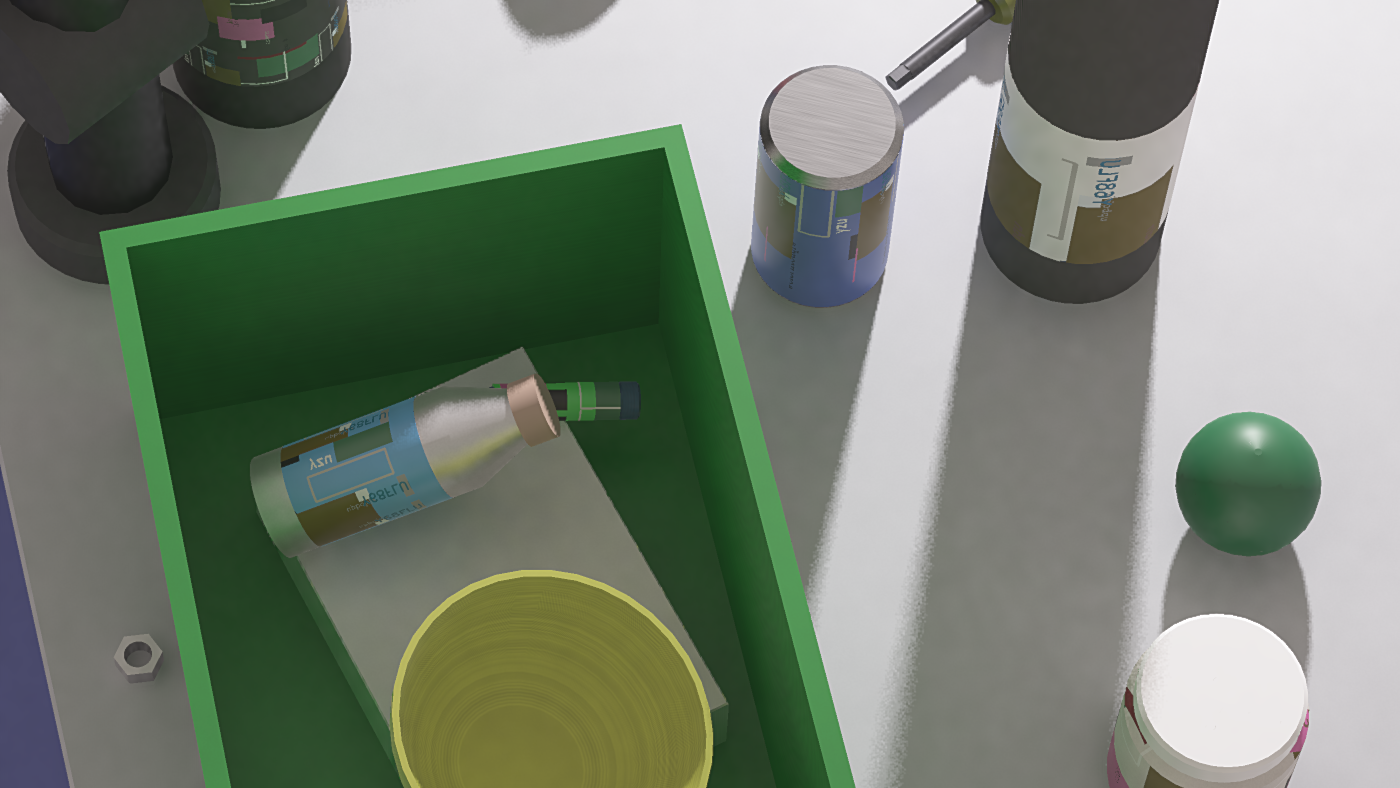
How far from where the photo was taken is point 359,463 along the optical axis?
193.7cm

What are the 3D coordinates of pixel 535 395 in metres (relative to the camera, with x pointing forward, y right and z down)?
(1.933, -0.072, 0.001)

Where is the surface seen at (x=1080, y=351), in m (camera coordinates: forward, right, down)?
(2.094, 0.181, -0.020)

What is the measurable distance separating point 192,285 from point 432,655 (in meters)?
0.216

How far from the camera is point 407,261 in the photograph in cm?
198.2

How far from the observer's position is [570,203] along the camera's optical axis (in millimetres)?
1969

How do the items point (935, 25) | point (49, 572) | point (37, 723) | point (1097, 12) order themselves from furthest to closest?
1. point (37, 723)
2. point (935, 25)
3. point (49, 572)
4. point (1097, 12)

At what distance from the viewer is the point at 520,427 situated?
6.348ft

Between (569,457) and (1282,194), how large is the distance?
1.266 feet

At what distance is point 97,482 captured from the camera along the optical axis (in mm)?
2050

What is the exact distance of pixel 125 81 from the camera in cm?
196.0

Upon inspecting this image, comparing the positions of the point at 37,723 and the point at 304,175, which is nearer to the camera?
the point at 304,175

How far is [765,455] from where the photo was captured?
6.152ft

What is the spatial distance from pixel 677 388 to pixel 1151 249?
23.6 cm

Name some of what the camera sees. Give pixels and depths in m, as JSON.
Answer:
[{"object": "nut", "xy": [134, 646], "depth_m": 2.007}, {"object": "can", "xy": [826, 185], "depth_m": 1.994}]

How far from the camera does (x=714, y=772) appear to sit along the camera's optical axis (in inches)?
78.29

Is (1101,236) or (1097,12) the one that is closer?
(1097,12)

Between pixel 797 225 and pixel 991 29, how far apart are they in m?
0.202
